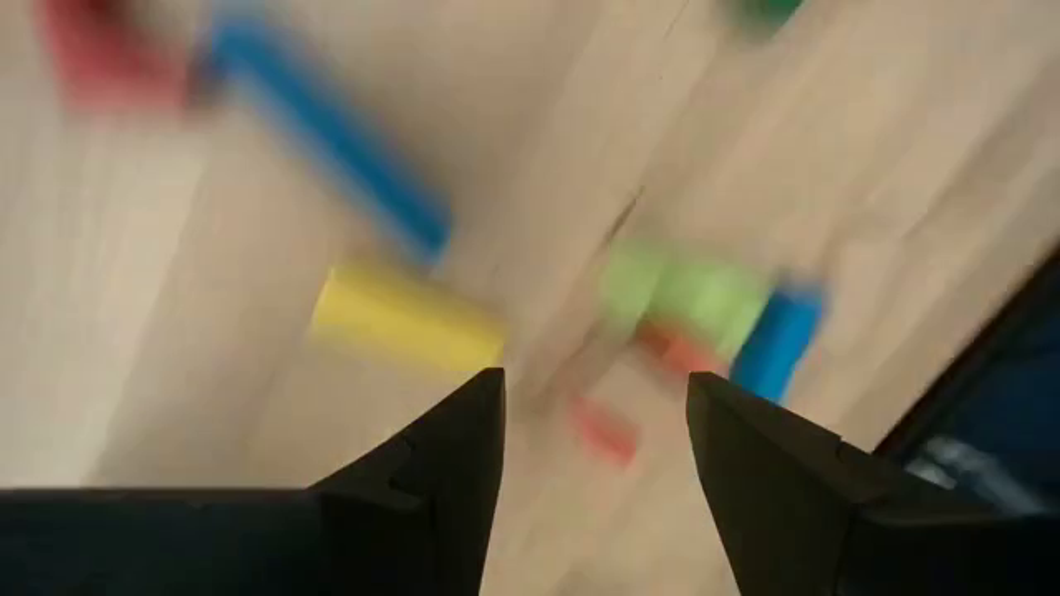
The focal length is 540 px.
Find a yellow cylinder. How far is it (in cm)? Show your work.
Location: (406, 318)
Endpoints: (323, 289), (502, 349)
Apparent size = sqrt((502 - 323)^2 + (349 - 289)^2) = 189 px
Physical size ≈ 7.2 cm
Depth = focal length * physical size / apparent size = 540 * 7.2 / 189 = 20.6 cm
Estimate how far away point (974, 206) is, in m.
0.265
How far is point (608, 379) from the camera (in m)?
0.218
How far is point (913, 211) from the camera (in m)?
0.258
